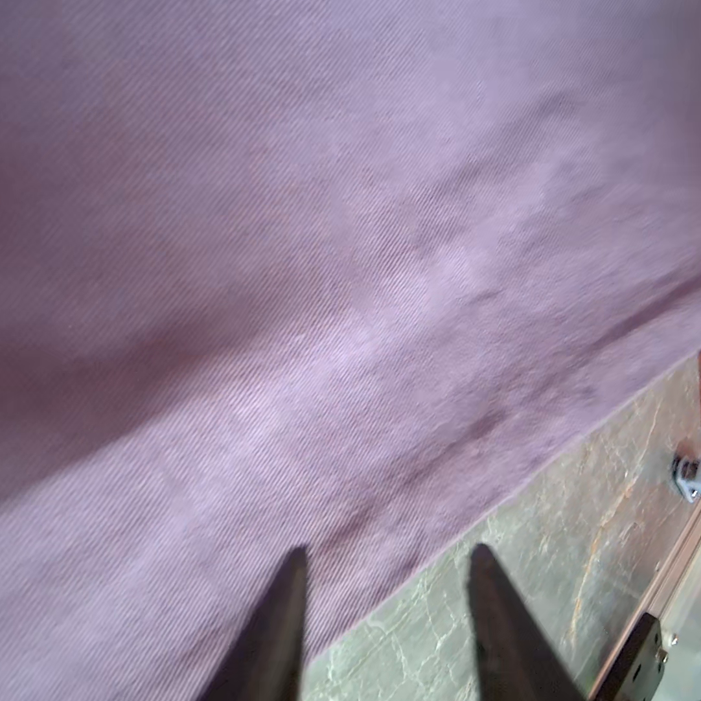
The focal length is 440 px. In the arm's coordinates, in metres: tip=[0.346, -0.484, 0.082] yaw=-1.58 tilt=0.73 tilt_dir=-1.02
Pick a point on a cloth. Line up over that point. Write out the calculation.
Cloth: pixel (242, 238)
Going straight down, the gripper lands at: (276, 477)
Error right in the image ≈ -0.009 m
Error up in the image ≈ 0.070 m
Image right, in the arm's axes = (cos(yaw), sin(yaw)) = (cos(-1.58), sin(-1.58)) = (-0.009, -1.000)
Image up, in the arm's axes = (-sin(yaw), cos(yaw)) = (1.000, -0.009)
Move = error right × image right + error up × image up = -0.009 × (-0.009, -1.000) + 0.070 × (1.000, -0.009) = (0.070, 0.008) m
New position = tip + move = (0.346, -0.484) + (0.070, 0.008) = (0.416, -0.476) m
Length of the move = √(0.070² + 0.008²) = 0.070 m
Lined up already (within 0.02 m)? 0.070 ≥ 0.02, so no
